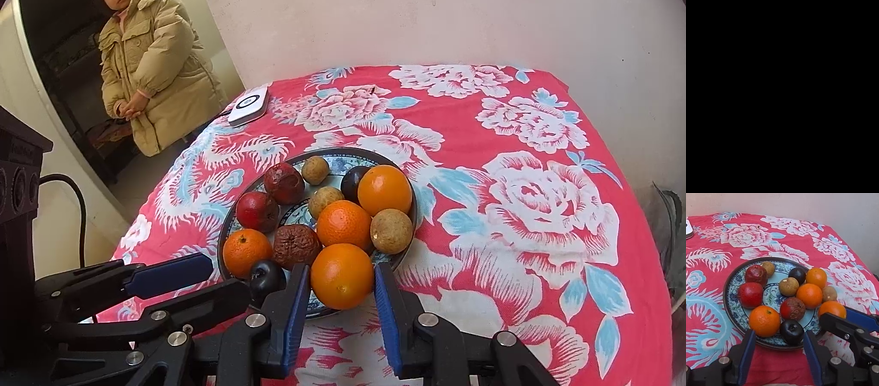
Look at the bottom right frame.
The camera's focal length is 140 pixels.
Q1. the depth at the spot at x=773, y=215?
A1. 39 centimetres

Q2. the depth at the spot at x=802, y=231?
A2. 38 centimetres

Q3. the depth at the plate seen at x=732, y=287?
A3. 18 centimetres

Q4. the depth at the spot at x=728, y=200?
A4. 32 centimetres

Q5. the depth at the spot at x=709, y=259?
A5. 21 centimetres

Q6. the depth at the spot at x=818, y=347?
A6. 9 centimetres

